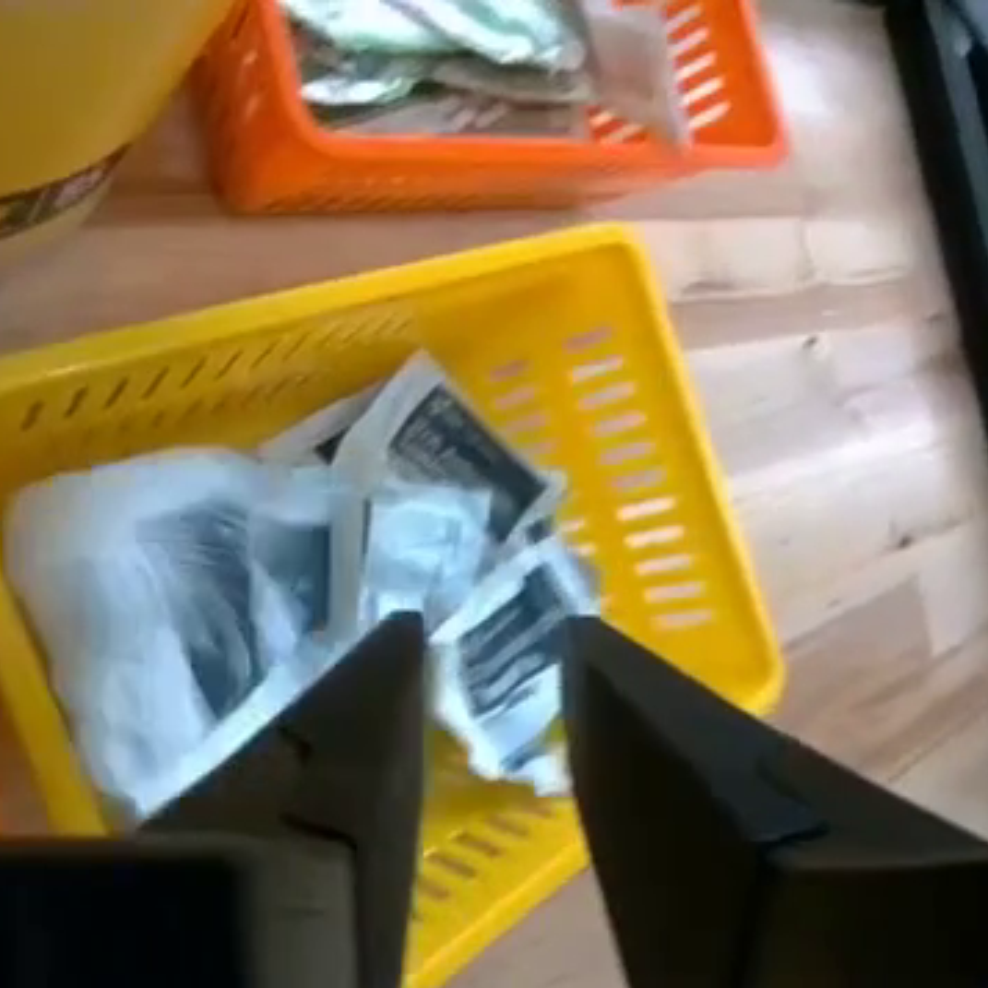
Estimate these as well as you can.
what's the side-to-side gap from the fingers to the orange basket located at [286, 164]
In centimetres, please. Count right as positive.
-3.3
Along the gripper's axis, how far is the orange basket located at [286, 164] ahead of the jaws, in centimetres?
8.3
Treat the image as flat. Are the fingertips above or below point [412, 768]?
above
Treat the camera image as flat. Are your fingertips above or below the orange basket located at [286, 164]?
below
